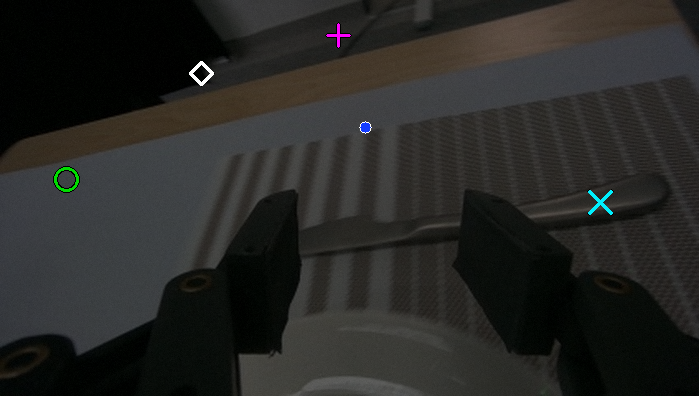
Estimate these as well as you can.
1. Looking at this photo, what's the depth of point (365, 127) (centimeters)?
Roughly 24.9 cm.
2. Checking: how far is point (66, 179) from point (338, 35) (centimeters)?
Roughly 145.3 cm.
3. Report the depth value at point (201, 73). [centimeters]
Roughly 137.8 cm.
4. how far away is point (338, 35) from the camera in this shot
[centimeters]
Roughly 161.3 cm.
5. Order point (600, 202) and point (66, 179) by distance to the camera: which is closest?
Point (600, 202).
